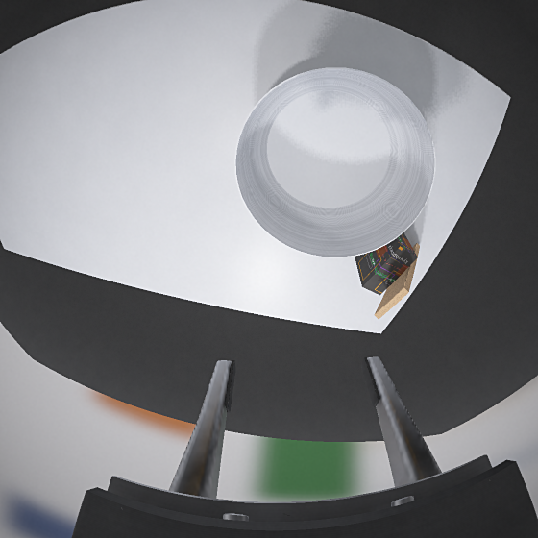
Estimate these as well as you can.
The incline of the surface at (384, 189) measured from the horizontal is 61 degrees.
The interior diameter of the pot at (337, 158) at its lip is 19.2 centimeters.
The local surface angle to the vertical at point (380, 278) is 90 degrees.
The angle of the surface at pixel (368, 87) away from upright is 17 degrees.
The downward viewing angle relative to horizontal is 49 degrees.
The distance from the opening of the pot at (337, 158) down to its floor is 8.1 centimeters.
